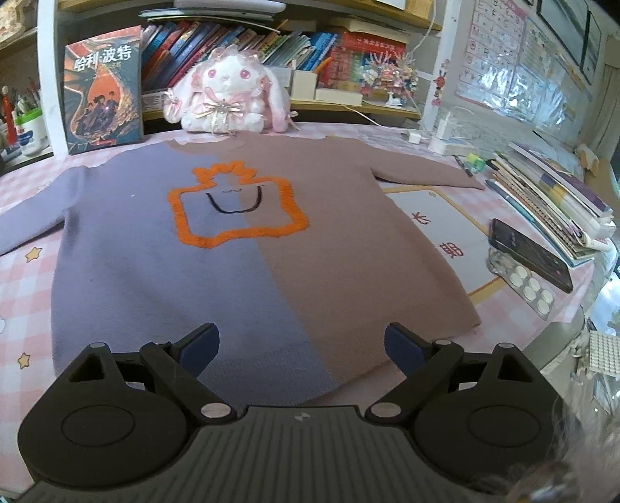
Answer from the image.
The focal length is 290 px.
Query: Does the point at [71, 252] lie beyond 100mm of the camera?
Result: Yes
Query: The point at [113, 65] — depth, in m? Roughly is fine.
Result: 0.35m
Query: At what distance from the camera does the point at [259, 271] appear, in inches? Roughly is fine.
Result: 9in
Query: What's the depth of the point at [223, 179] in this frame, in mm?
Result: 354mm
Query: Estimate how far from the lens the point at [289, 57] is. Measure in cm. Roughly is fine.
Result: 56cm
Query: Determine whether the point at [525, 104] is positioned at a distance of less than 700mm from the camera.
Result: No
